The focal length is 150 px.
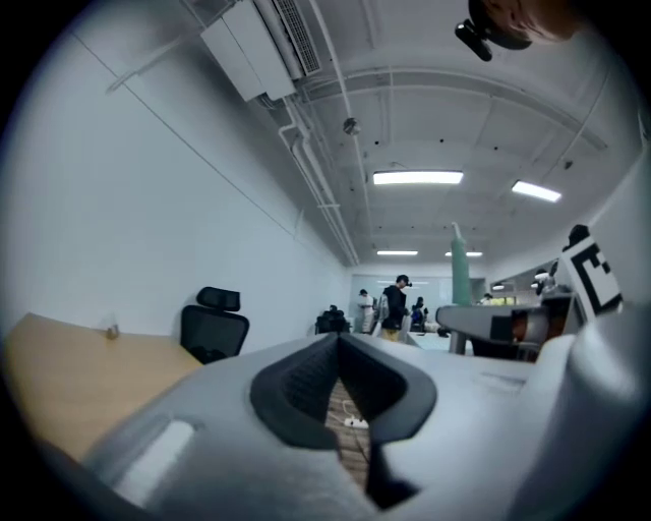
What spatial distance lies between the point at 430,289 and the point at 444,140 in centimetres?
451.9

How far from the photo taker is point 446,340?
1.773 metres

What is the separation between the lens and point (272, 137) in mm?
1765

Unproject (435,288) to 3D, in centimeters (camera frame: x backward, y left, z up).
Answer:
(-468.9, -359.3, -106.0)

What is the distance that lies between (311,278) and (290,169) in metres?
2.100

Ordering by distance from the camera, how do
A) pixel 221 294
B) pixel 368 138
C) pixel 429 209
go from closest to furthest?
1. pixel 221 294
2. pixel 368 138
3. pixel 429 209

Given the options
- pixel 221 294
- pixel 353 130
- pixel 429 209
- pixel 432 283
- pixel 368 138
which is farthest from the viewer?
pixel 432 283

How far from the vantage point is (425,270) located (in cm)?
500.6

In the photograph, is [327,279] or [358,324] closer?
[327,279]

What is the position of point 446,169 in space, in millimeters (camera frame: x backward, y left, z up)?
(-2173, -2062, 1611)

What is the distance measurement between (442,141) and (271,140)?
262.5cm

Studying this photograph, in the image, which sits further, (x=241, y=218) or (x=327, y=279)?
(x=327, y=279)

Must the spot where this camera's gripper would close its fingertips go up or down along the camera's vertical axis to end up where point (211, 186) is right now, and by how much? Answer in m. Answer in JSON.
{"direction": "up", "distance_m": 0.695}

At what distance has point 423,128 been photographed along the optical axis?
5.519 feet

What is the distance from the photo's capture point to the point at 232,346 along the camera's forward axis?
3.051ft

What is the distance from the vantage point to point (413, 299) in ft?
15.830

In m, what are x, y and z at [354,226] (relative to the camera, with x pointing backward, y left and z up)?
(-4.756, -0.703, 1.002)

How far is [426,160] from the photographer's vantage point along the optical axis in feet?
6.996

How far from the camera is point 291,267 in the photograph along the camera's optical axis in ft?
8.033

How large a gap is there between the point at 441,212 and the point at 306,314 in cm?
434.1

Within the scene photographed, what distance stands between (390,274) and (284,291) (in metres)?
4.240

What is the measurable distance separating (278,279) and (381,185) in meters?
2.901

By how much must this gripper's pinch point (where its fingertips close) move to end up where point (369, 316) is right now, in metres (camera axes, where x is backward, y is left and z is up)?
(-4.651, -1.218, -1.880)

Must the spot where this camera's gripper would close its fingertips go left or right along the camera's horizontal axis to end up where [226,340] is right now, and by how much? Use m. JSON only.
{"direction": "left", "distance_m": 0.792}

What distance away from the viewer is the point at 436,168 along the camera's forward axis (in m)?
2.210

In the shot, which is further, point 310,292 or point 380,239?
point 380,239

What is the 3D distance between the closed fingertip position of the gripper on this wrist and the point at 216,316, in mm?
1256
